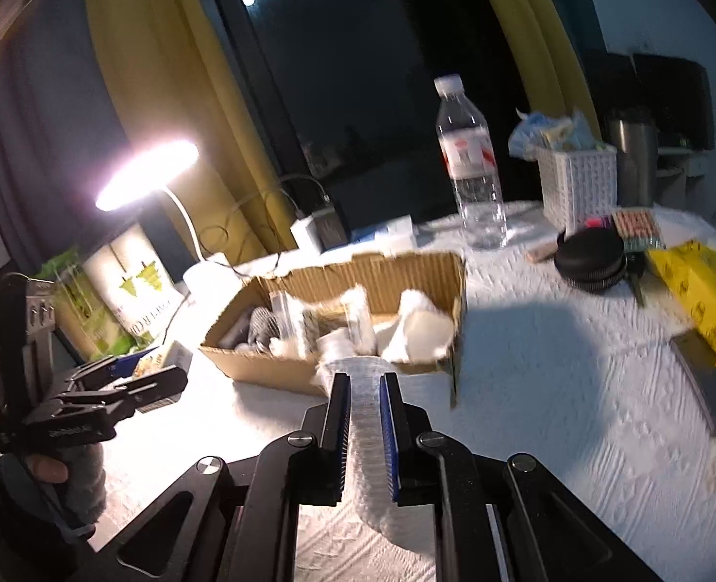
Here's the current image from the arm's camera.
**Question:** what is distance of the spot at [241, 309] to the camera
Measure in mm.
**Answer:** 352 millimeters, roughly.

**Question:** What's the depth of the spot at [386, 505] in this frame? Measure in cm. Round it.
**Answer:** It's 10 centimeters away.

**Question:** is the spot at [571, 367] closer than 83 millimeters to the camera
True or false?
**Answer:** False

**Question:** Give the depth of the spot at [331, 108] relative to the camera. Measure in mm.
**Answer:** I'd say 722 millimeters.

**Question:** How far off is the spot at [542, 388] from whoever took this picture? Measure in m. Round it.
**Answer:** Approximately 0.19 meters.

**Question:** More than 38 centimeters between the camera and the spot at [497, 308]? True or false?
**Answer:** False

